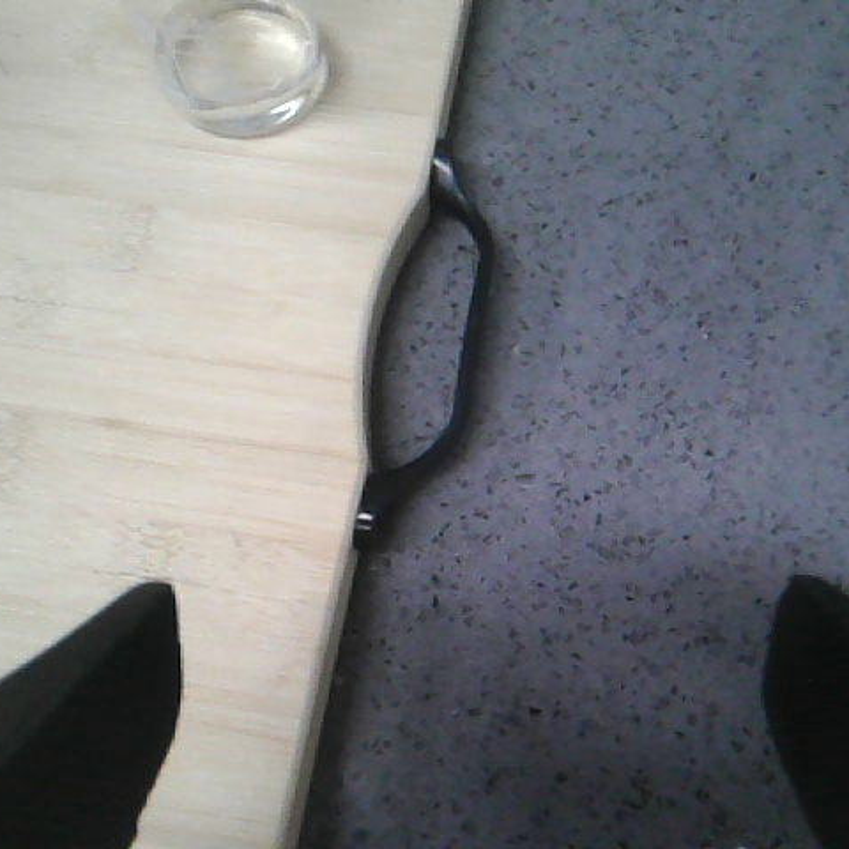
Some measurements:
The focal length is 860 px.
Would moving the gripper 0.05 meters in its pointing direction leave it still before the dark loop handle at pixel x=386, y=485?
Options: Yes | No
Yes

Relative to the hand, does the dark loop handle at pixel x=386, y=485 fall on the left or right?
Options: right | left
left

